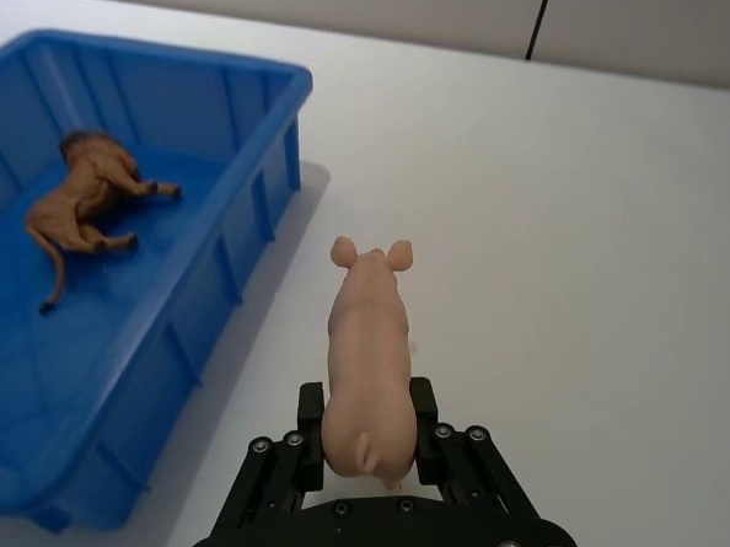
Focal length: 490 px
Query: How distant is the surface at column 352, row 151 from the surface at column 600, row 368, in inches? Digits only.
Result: 8.1
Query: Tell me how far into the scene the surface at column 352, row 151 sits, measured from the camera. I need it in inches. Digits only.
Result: 13.3
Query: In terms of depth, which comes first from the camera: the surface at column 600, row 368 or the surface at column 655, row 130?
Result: surface at column 600, row 368
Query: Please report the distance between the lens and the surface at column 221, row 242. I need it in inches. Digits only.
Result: 8.0
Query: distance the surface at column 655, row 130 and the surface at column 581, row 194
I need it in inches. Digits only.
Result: 4.3
